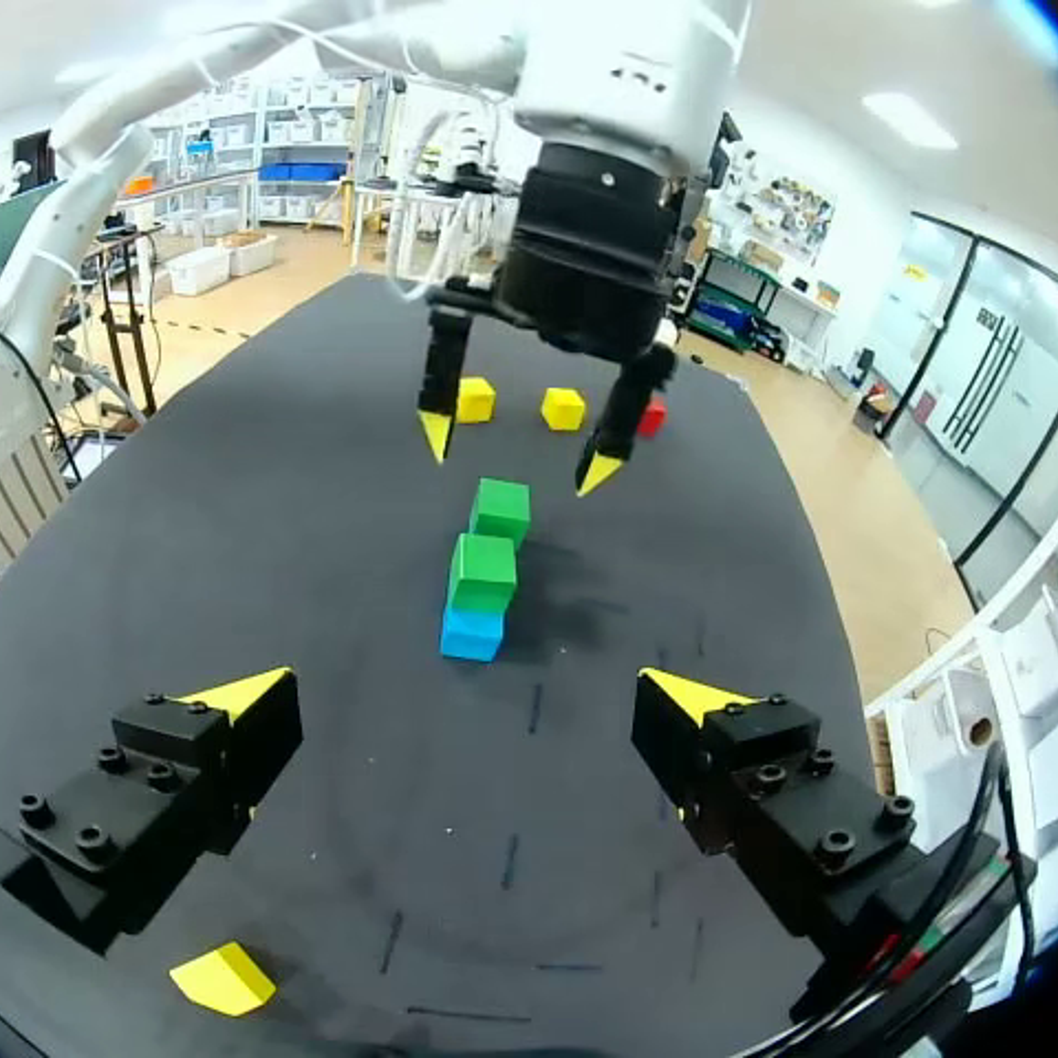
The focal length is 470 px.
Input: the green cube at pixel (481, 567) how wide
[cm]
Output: Looks like 3.3 centimeters.
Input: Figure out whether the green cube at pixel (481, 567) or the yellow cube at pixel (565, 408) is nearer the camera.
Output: Looks like the green cube.
